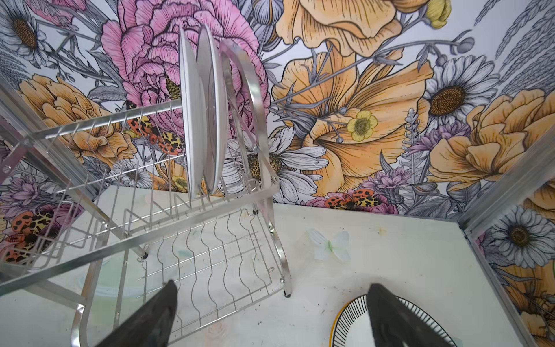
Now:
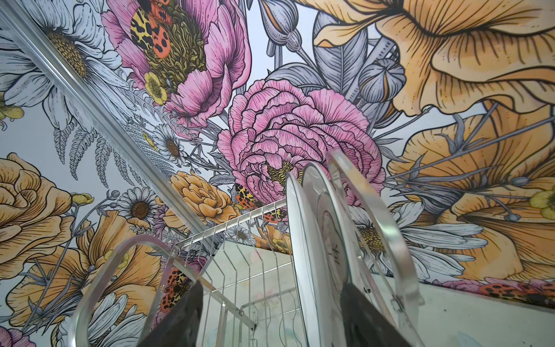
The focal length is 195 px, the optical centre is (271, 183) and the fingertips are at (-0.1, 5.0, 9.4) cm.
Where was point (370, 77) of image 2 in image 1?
out of view
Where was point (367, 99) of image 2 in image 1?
[258, 20]
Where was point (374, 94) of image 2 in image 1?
[263, 16]
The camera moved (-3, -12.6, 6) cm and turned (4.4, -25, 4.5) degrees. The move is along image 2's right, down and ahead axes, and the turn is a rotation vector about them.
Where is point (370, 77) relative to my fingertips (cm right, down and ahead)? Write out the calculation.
In image 1: out of view, so can't triangulate
Depth by eye ≈ 24.9 cm
Right of the camera ≈ 12.6 cm
Down from the camera ≈ -12.7 cm
Offset = (right, down, depth) - fingertips = (12.6, -12.7, 24.9) - (-0.1, 5.0, 9.4) = (12.7, -17.7, 15.5) cm
Between the fingers? no
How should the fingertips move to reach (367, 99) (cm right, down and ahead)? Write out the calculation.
In image 1: (258, 20)
Lens distortion: small, but non-square pixels can throw off triangulation
Depth by eye ≈ 26.6 cm
Right of the camera ≈ 13.2 cm
Down from the camera ≈ -10.8 cm
Offset = (right, down, depth) - fingertips = (13.2, -10.8, 26.6) - (-0.1, 5.0, 9.4) = (13.3, -15.8, 17.2) cm
Between the fingers? no
